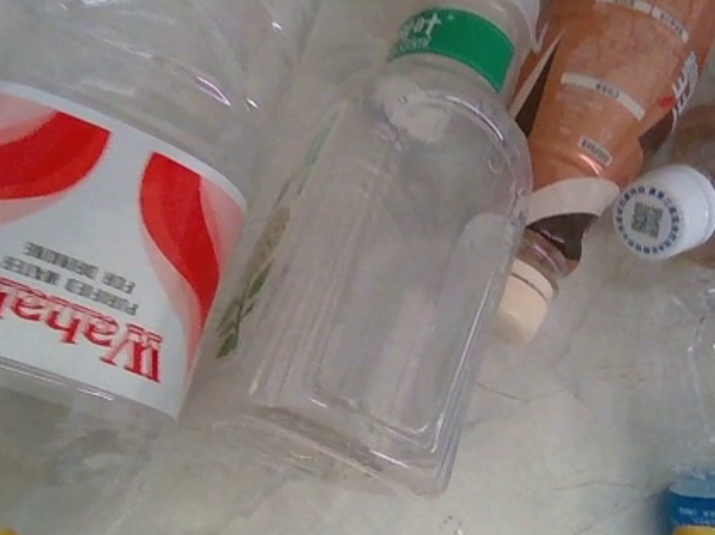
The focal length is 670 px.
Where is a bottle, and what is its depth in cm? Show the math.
Pixel: (377, 272)
Opposite edges: (297, 177), (515, 240)
Span in pixels = √((515 - 297)² + (240 - 177)²) = 227 px
Real span ≈ 5.6 cm
Distance = focal length × real span / span in pixels = 670 × 5.6 / 227 = 16.5 cm
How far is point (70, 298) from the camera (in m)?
0.115
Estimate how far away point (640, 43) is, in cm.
20.6
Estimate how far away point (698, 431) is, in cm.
22.3
